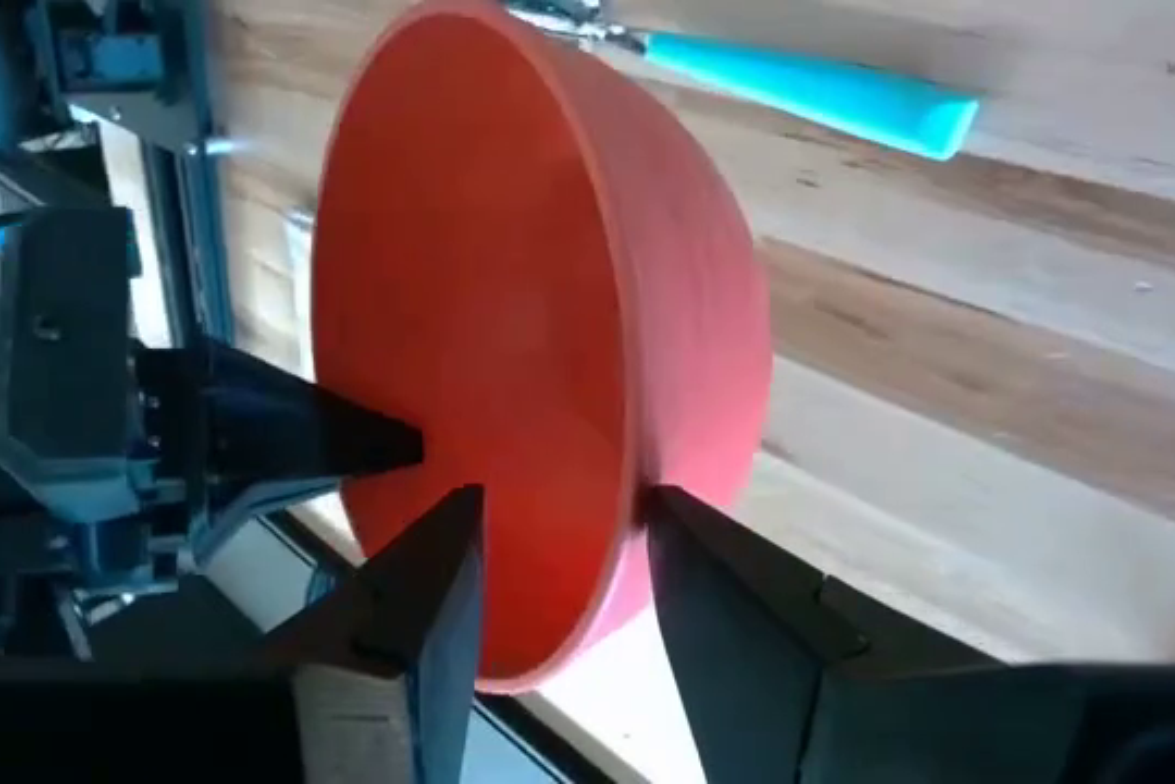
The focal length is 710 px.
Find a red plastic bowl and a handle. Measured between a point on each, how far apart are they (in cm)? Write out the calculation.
Red plastic bowl: at (540, 286), depth ≈ 20.6 cm
Handle: at (888, 107), depth ≈ 21.3 cm
Difference in the image plane ≈ 12.0 cm
Depth difference = 21.3 - 20.6 = 0.7 cm
Total distance = sqrt(difference in the image plane^2 + depth difference^2) = sqrt(12.0^2 + 0.7^2) = 12.0 cm
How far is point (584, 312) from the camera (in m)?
0.200
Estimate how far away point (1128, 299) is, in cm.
20.2
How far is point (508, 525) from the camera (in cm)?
20.0
